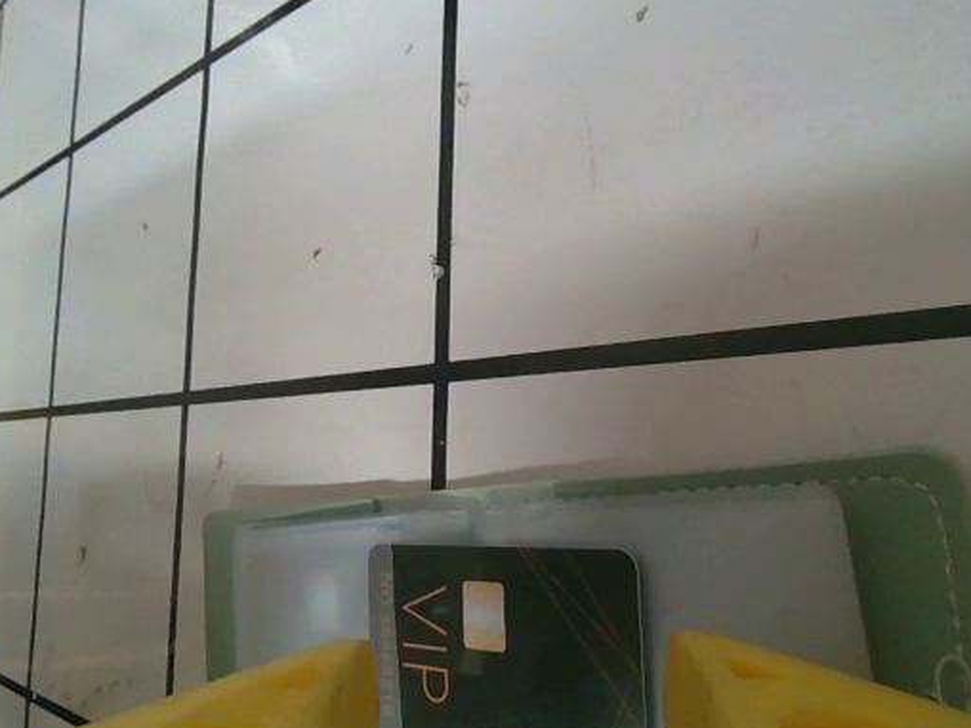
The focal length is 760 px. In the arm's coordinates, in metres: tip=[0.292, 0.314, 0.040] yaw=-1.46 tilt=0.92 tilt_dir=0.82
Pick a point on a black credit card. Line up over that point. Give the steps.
Black credit card: at (540, 620)
Spot straight below the gripper: (628, 651)
Offset right in the image ~ -0.015 m
Offset up in the image ~ 0.004 m
Image right, in the arm's axes = (cos(yaw), sin(yaw)) = (cos(-1.46), sin(-1.46)) = (0.111, -0.994)
Image up, in the arm's axes = (-sin(yaw), cos(yaw)) = (0.994, 0.111)
Move = offset right * image right + offset up * image up = -0.015 * (0.111, -0.994) + 0.004 * (0.994, 0.111) = (0.002, 0.015) m
Target = tip + move = (0.292, 0.314) + (0.002, 0.015) = (0.294, 0.329) m
Length of the move = sqrt(0.002**2 + 0.015**2) = 0.015 m
Lined up before moving (within 0.02 m)? 0.015 < 0.02, so yes
